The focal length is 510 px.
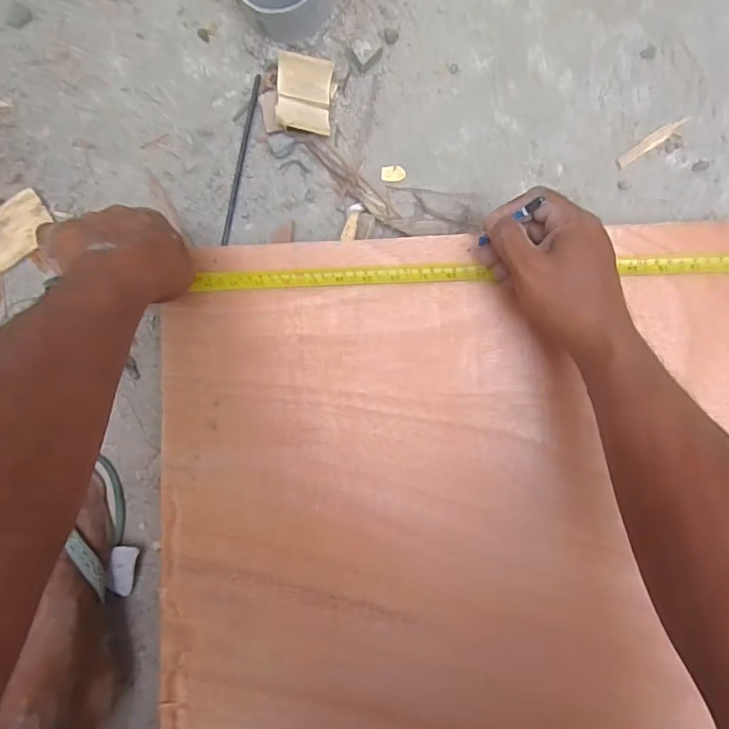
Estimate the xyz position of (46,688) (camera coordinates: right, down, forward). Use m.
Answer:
(-0.258, 0.263, 0.412)

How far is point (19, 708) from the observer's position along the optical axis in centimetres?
38.9

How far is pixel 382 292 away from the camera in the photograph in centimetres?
46.5

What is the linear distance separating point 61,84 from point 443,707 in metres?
0.722

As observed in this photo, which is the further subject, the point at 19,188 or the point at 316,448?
the point at 19,188

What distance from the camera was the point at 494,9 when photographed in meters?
0.502

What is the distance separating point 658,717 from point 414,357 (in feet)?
1.141

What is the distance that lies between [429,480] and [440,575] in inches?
3.33

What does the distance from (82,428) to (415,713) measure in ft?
1.279

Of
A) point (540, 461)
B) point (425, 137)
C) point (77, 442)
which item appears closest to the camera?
point (77, 442)

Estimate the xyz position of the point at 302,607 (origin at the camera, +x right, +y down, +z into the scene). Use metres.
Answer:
(-0.056, 0.220, 0.461)

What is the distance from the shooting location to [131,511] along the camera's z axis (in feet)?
1.753

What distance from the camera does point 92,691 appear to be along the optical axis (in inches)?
17.90

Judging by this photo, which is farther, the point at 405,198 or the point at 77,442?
the point at 405,198

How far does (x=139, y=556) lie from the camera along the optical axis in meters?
0.524

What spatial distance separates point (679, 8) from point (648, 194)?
18.1 centimetres

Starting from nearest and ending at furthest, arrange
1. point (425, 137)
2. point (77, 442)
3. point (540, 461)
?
point (77, 442)
point (540, 461)
point (425, 137)

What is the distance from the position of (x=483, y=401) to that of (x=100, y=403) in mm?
302

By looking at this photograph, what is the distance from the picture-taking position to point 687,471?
0.279m

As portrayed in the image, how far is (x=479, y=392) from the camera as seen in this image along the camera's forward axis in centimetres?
45.0

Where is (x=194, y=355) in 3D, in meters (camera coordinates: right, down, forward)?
(-0.161, -0.009, 0.482)

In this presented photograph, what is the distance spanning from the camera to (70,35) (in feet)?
1.779
